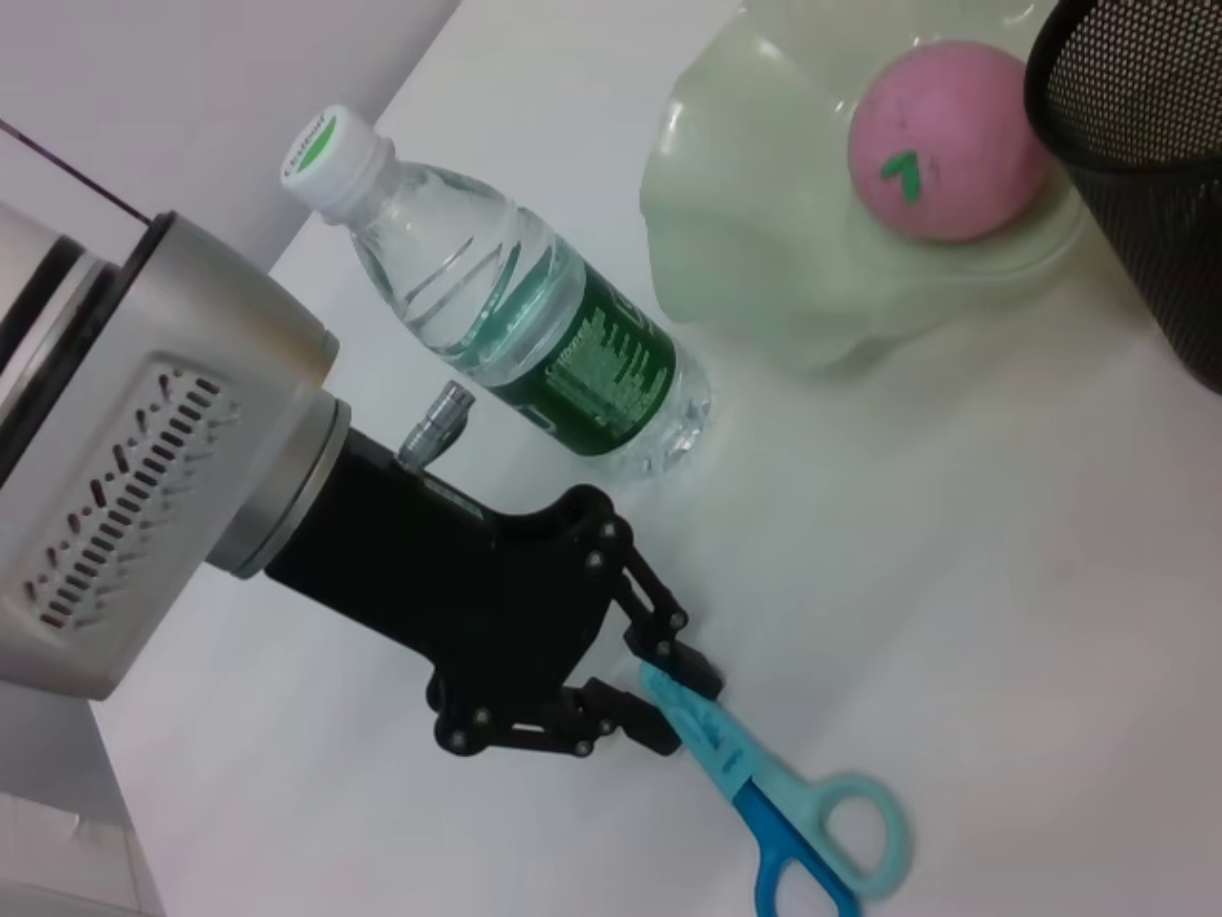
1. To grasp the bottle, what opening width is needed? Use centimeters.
5.7
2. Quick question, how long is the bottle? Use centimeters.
17.8
